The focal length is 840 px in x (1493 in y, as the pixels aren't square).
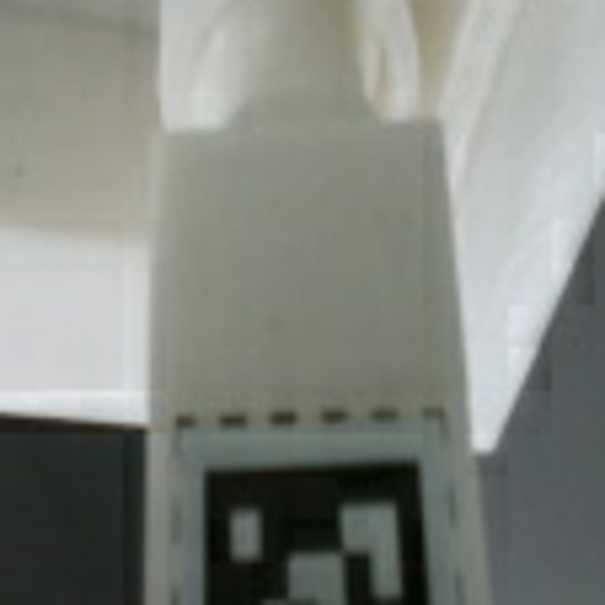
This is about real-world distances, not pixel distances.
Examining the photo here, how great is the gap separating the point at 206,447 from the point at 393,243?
23 millimetres

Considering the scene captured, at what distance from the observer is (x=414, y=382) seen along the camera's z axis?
82 millimetres

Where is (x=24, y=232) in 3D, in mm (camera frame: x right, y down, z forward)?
(-40, -6, 119)

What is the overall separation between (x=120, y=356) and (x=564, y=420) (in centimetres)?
12.0

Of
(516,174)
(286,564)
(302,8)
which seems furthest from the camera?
(516,174)

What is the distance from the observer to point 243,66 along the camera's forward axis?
10.0cm

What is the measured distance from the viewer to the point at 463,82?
0.112 meters

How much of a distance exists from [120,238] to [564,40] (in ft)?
0.203

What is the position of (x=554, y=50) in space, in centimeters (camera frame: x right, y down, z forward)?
(3.2, -1.8, 11.1)

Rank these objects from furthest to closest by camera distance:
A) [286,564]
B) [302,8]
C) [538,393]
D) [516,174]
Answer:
[538,393]
[516,174]
[302,8]
[286,564]

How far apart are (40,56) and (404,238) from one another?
0.069 metres

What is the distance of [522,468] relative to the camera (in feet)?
0.717

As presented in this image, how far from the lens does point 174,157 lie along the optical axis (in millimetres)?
89

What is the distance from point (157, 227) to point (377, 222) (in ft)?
0.074

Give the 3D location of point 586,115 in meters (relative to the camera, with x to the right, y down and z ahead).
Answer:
(0.038, -0.014, 0.116)

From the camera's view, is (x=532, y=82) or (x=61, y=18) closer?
(x=532, y=82)

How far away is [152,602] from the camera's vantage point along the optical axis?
7.5cm

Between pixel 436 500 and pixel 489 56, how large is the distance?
0.043 meters

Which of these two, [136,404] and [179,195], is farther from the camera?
[136,404]

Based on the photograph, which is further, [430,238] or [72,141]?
[72,141]

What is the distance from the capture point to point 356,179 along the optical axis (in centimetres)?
8.9

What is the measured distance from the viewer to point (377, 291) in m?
0.085

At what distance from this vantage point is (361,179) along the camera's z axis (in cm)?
8.9
